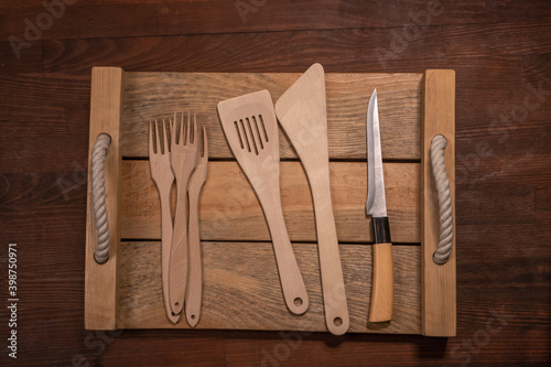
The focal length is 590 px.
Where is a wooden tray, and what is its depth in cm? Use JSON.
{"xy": [244, 216], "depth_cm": 66.9}
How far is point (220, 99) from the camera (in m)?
0.68
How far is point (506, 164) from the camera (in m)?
0.71
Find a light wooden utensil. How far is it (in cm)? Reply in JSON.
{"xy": [315, 163], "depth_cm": 66.5}
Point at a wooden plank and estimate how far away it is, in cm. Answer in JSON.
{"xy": [260, 288], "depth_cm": 66.3}
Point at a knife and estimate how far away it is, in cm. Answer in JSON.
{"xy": [379, 222], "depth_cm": 64.9}
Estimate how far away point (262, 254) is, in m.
0.67
